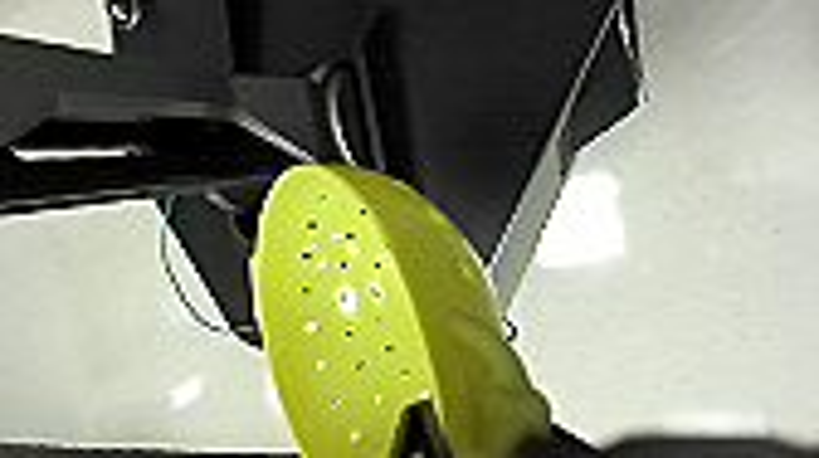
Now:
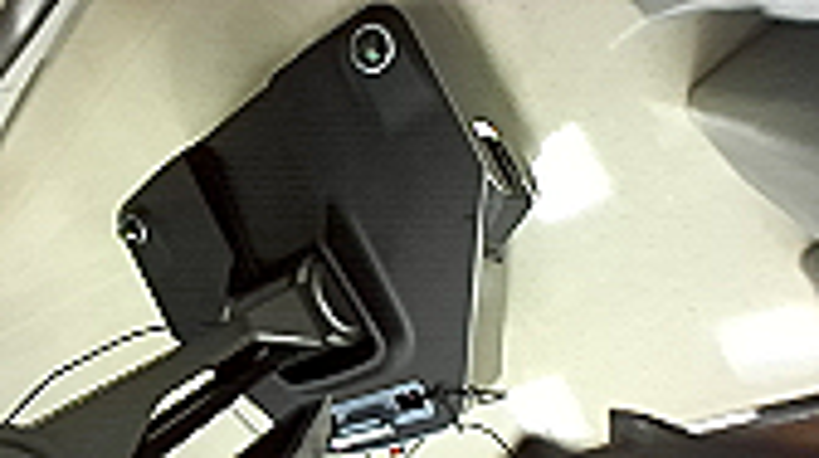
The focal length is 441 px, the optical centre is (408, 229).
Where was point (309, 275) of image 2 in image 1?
[327, 77]
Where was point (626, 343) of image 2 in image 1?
[647, 354]
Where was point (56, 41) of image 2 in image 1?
out of view
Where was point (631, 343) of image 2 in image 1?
[653, 356]
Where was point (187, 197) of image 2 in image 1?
out of view
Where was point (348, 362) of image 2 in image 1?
hidden
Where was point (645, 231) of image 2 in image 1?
[722, 224]
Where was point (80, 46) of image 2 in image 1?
out of view
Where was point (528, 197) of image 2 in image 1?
[636, 90]
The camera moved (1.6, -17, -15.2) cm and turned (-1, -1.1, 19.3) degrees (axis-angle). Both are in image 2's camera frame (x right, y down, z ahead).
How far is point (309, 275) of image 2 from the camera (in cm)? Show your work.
Match in image 1: (327, 77)
Lens distortion: small
With the camera's turn undone = (327, 77) rotated by (1, 1.1, -19.3) degrees = (288, 103)
Disparity in y = 103 - 275 = -172 px
Pixels from centre = 103 - 229 = -126 px
Depth = (focal length * move down - pixels from centre * move ahead) / disparity = (441 * (-17) - (-126) * (-15.2)) / (-172) = (-7497 - 1915.2) / (-172) = -9412.2 / (-172) = 54.7 cm
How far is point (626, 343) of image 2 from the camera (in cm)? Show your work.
Match in image 1: (647, 354)
Lens distortion: small
With the camera's turn undone = (647, 354) rotated by (1, 1.1, -19.3) degrees = (684, 259)
Disparity in y = 259 - 343 = -84 px
Pixels from centre = 259 - 229 = 30 px
Depth = (focal length * move down - pixels from centre * move ahead) / disparity = (441 * (-17) - 30 * (-15.2)) / (-84) = (-7497 - (-456)) / (-84) = -7041 / (-84) = 83.8 cm
